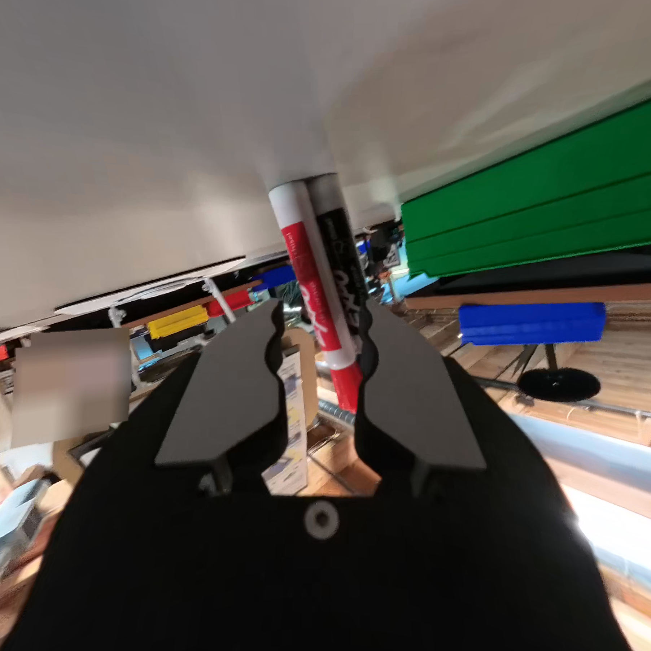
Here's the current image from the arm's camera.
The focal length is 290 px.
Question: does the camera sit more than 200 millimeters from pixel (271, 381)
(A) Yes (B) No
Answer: B

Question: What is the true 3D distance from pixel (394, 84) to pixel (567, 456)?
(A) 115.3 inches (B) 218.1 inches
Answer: A

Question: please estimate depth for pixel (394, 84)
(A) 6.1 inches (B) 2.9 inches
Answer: B

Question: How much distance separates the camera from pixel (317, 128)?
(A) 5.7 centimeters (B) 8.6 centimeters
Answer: B

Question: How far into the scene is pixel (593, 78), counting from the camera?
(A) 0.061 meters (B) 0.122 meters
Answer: B

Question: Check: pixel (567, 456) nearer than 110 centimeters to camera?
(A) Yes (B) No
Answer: B

